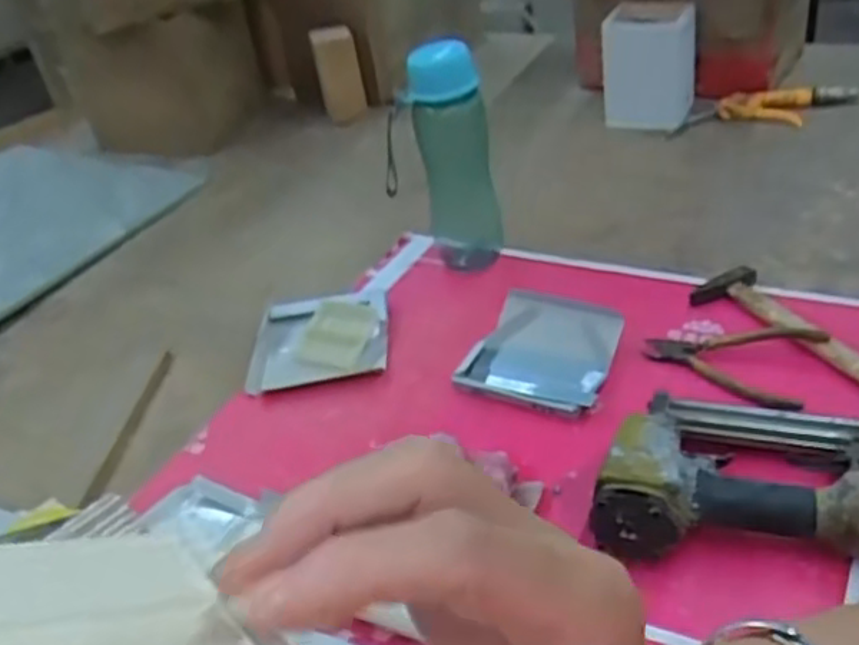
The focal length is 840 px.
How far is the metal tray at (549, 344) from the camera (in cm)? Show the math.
Opposite edges: (474, 345), (607, 379)
Real span ~ 12.6 cm
Apparent span = sqrt((607 - 474)**2 + (379 - 345)**2) = 137 px
Depth = focal length * real span / apparent span = 840 * 12.6 / 137 = 77.3 cm
